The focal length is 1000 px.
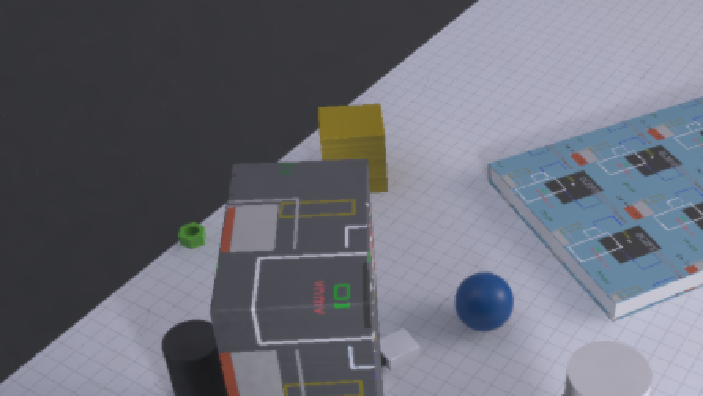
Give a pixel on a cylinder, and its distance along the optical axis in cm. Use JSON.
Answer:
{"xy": [197, 376], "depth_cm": 53.0}

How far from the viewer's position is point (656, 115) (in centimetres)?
74.7

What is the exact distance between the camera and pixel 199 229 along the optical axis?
2.251ft

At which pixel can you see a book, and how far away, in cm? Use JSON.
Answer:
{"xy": [684, 196], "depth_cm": 67.0}

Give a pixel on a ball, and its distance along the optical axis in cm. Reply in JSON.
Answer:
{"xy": [484, 302], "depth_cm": 58.3}

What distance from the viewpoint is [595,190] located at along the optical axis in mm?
681

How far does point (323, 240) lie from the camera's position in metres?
0.415

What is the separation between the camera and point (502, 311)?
0.585m

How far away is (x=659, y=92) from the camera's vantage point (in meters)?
0.801

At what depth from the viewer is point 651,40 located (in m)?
0.866
